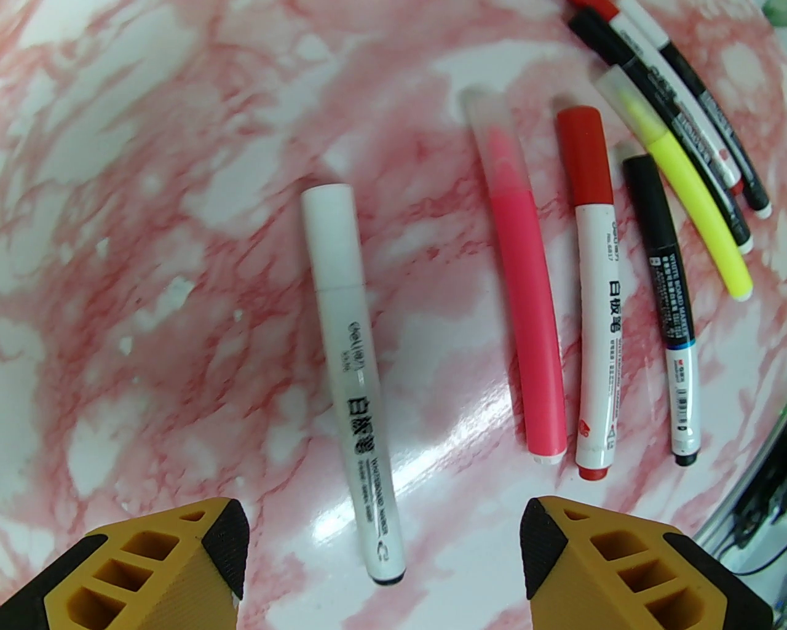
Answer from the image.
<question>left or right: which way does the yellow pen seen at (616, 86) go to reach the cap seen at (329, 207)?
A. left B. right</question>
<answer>A. left</answer>
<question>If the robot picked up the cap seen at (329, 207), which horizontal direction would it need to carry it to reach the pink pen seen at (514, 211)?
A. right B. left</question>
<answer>A. right</answer>
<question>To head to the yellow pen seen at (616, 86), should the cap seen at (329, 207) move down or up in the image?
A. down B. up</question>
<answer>B. up</answer>
